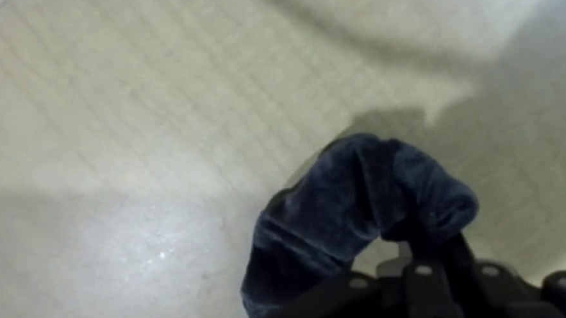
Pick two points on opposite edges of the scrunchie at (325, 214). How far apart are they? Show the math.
Physical size ≈ 6.9 cm
Edges: (251, 251), (442, 167)
Size in pixels = √((442 − 251)² + (251 − 167)²) = 209 px
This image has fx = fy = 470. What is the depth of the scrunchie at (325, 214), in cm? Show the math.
Distance from the camera = focal length × physical size ÷ size in pixels = 470 × 6.9 ÷ 209 = 15.5 cm
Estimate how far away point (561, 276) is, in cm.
12.5
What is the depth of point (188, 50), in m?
0.159
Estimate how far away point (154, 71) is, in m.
0.161
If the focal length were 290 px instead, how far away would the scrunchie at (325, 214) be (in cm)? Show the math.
Distance from the camera = focal length × physical size ÷ size in pixels = 290 × 6.9 ÷ 209 = 9.6 cm
